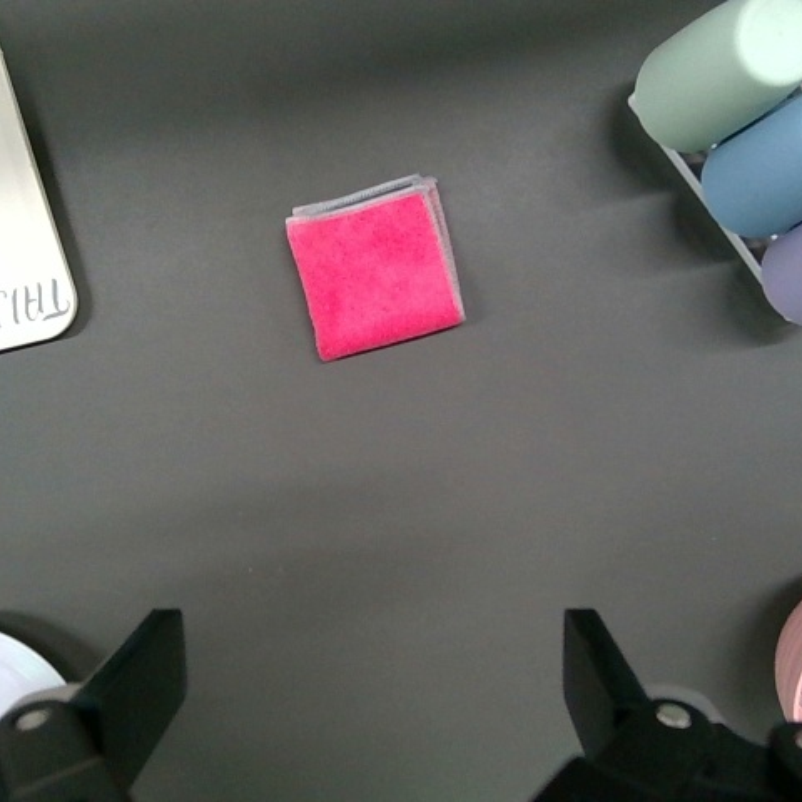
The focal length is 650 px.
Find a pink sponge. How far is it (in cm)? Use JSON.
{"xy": [371, 249], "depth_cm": 50.3}
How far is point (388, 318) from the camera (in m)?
0.509
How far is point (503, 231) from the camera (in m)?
0.512
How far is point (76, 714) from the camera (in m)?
0.111
